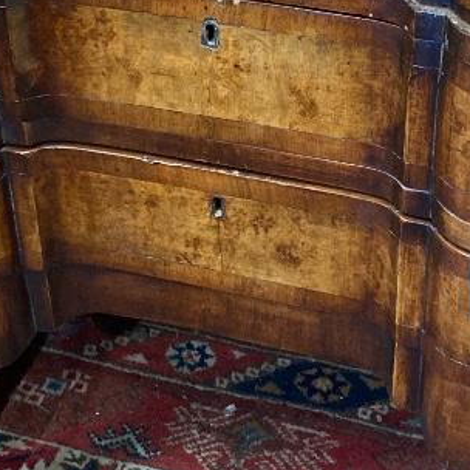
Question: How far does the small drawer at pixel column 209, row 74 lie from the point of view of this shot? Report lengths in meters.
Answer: 1.39m

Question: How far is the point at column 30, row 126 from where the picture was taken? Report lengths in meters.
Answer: 1.45m

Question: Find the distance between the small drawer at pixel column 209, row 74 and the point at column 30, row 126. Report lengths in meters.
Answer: 0.16m

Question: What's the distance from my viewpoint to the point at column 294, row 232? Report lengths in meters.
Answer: 1.45m

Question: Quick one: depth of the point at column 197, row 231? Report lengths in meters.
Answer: 1.49m

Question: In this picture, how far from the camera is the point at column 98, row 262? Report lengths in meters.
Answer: 1.54m

